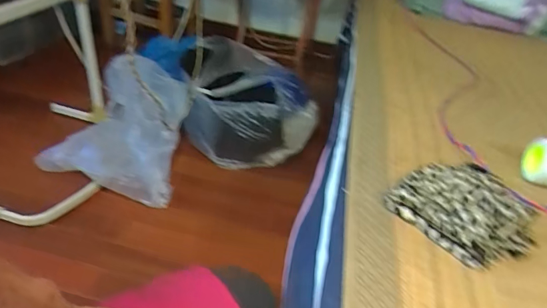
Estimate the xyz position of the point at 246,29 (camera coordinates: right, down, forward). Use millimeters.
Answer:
(-97, -446, 1459)

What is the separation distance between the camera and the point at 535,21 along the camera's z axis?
1.033 m

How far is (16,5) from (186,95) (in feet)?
1.884

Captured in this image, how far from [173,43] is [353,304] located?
94.2 cm

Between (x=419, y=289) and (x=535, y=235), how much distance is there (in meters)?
0.192

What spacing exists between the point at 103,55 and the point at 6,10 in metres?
0.411

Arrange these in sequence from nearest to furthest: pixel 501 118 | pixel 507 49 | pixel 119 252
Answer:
1. pixel 501 118
2. pixel 119 252
3. pixel 507 49

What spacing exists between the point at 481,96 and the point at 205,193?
2.283ft

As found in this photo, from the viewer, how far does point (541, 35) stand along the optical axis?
1.054 m

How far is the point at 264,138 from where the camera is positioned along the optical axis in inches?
43.09

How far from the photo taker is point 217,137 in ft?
3.682

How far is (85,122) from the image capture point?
125.8 centimetres

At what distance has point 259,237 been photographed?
1.039m

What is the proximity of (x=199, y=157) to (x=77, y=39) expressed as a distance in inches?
17.84

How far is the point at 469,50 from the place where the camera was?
102.8 cm

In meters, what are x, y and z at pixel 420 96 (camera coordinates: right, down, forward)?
(0.263, -0.103, 0.728)

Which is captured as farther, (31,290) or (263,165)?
(263,165)

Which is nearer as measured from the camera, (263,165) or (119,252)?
(119,252)

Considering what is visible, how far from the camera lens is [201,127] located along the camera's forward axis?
1.119 metres

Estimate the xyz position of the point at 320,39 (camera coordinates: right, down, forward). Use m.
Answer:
(0.189, -0.462, 1.632)

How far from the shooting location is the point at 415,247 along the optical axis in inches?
18.08

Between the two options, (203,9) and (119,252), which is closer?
(119,252)

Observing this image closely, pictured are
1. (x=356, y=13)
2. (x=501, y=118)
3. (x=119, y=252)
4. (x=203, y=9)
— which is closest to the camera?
(x=501, y=118)
